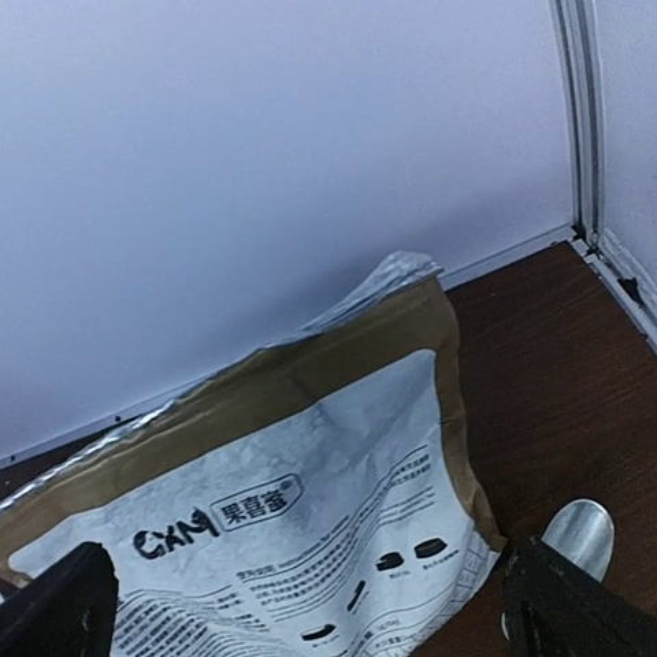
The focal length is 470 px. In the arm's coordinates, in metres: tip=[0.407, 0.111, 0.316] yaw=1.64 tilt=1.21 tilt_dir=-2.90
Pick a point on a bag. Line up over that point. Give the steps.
Bag: pixel (297, 509)
Going straight down, the gripper lands at: (444, 628)
Error right in the image ≈ -0.036 m
Error up in the image ≈ 0.045 m
Image right, in the arm's axes = (cos(yaw), sin(yaw)) = (cos(1.64), sin(1.64)) = (-0.069, 0.998)
Image up, in the arm's axes = (-sin(yaw), cos(yaw)) = (-0.998, -0.069)
Move = error right × image right + error up × image up = -0.036 × (-0.069, 0.998) + 0.045 × (-0.998, -0.069) = (-0.042, -0.039) m
New position = tip + move = (0.407, 0.111) + (-0.042, -0.039) = (0.365, 0.072) m
Distance to move = √((-0.042)² + (-0.039)²) = 0.057 m
Already lined up (within 0.02 m)? 0.057 ≥ 0.02, so no
